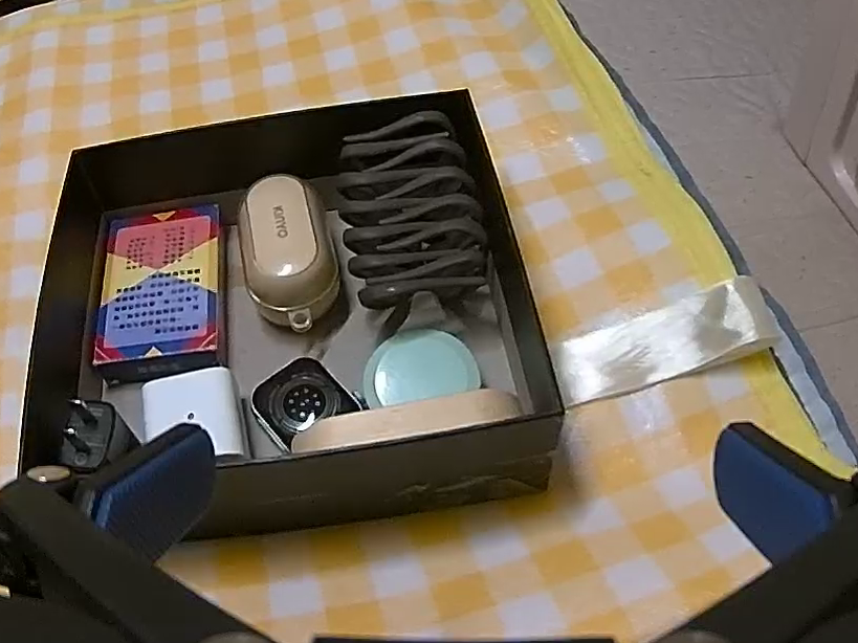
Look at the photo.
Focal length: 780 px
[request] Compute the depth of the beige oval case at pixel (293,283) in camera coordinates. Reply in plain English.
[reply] The beige oval case at pixel (293,283) appears at a camera distance of 33.7 centimeters.
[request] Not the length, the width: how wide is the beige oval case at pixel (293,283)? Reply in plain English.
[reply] The width across the beige oval case at pixel (293,283) works out to 4.2 centimeters.
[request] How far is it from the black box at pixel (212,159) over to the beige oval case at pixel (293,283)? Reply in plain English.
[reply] The estimated distance from the beige oval case at pixel (293,283) to the black box at pixel (212,159) is 8.6 centimeters.
